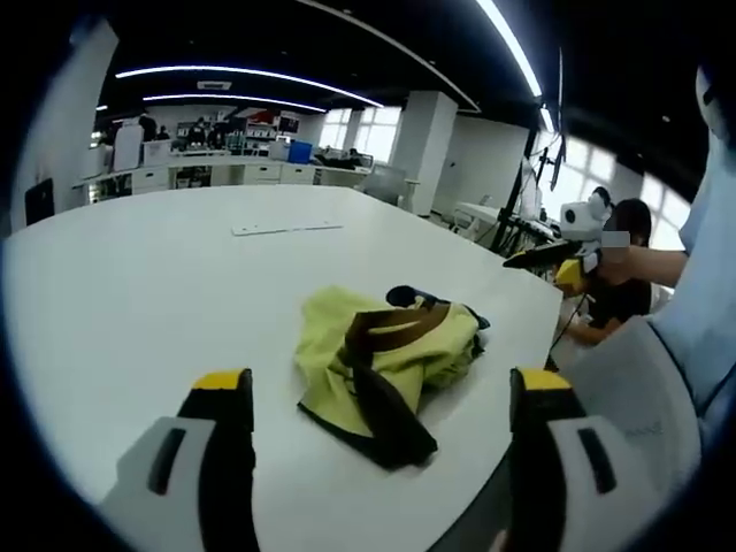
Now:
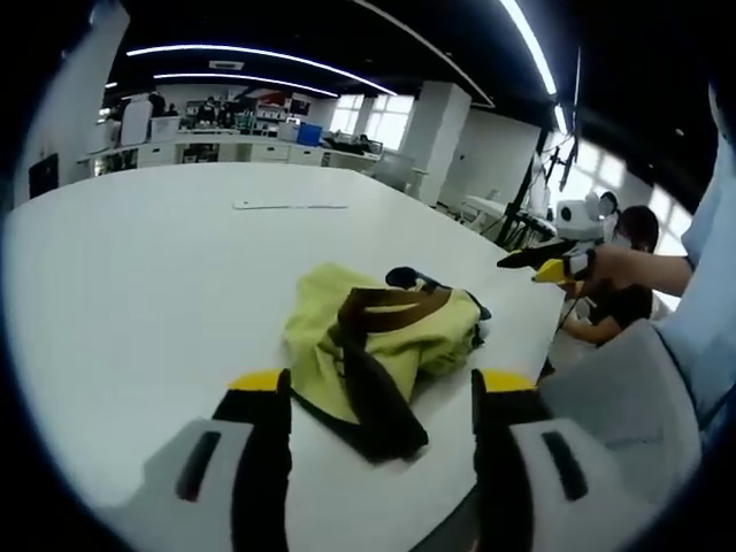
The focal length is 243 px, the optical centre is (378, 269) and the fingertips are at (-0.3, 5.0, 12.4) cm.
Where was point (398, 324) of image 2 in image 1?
[402, 342]
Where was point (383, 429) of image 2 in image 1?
[394, 440]
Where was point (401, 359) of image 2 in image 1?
[407, 374]
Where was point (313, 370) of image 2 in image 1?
[325, 390]
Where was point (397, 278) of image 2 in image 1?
[397, 297]
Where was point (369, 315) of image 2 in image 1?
[374, 336]
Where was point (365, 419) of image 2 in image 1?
[377, 432]
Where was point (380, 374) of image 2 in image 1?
[388, 390]
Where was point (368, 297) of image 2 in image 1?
[372, 319]
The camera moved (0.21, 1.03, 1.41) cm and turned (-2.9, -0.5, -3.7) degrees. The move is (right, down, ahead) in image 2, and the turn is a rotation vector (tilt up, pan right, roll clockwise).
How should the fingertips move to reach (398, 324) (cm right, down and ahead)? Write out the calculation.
Same point in image 1: (402, 342)
Lens distortion: small
With the camera's turn undone = (402, 342) rotated by (2.9, 0.5, 3.7) degrees = (399, 330)
Disparity in y = 330 - 324 = 6 px, too small to triangulate
Depth by eye ≈ 21.8 cm
Right of the camera ≈ 1.8 cm
Down from the camera ≈ 5.1 cm
From the fingertips = (right, down, depth) - fingertips = (1.8, 5.1, 21.8) - (-0.3, 5.0, 12.4) = (2.1, 0.1, 9.4) cm
Is that point where the fingertips would close? no
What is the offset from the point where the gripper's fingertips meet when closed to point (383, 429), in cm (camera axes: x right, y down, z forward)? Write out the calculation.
Same point in image 1: (394, 440)
Lens distortion: too large to triangulate
Depth by eye ≈ 14.9 cm
Right of the camera ≈ 0.4 cm
Down from the camera ≈ 11.7 cm
From the fingertips = (right, down, depth) - fingertips = (0.4, 11.7, 14.9) - (-0.3, 5.0, 12.4) = (0.7, 6.7, 2.5) cm
Is that point where the fingertips would close? no
